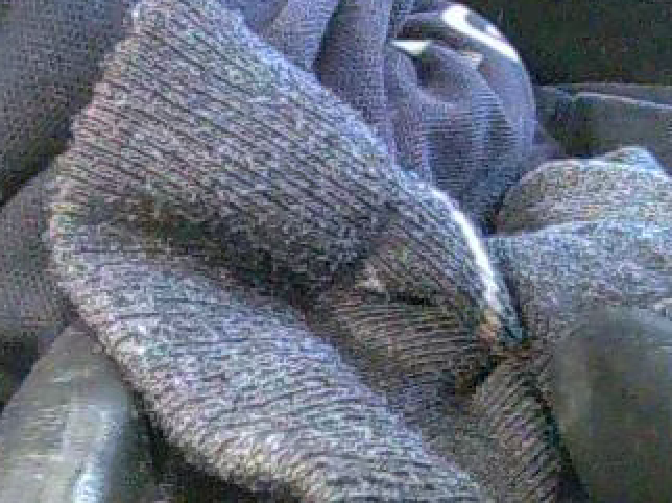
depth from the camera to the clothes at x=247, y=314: 9.3 centimetres
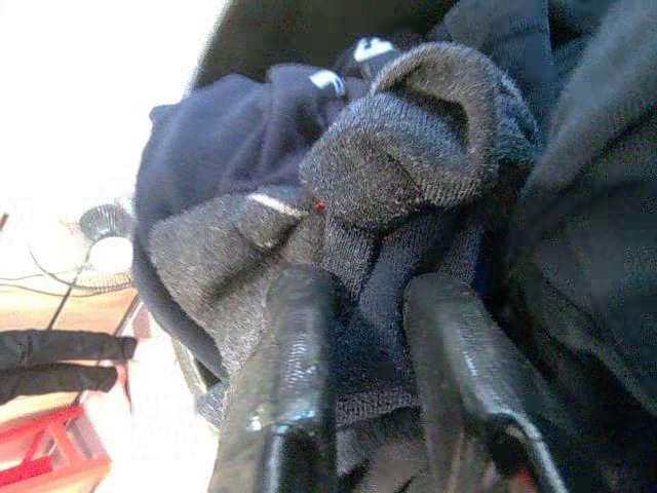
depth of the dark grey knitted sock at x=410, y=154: 9.4 centimetres
